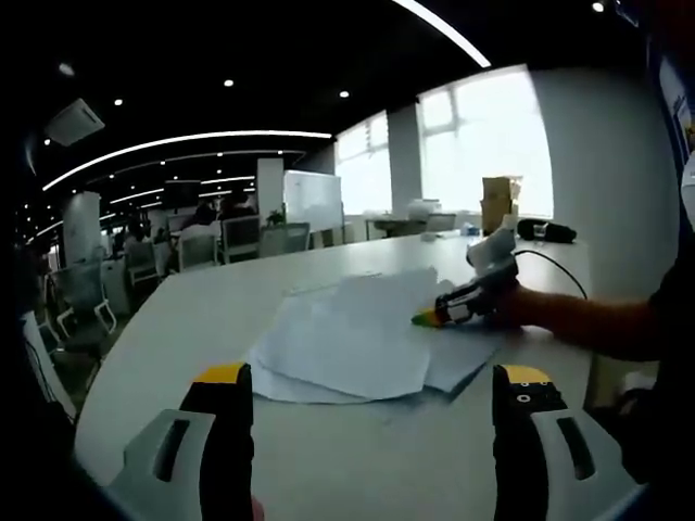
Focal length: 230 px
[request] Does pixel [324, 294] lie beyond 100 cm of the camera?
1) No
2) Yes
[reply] 1) No
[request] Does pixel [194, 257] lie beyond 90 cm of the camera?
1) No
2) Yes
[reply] 2) Yes
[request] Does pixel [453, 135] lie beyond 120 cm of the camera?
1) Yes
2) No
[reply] 1) Yes
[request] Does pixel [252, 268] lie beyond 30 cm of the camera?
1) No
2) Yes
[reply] 2) Yes
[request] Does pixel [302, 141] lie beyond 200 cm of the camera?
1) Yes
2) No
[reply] 1) Yes
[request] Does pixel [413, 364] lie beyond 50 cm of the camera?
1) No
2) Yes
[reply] 1) No
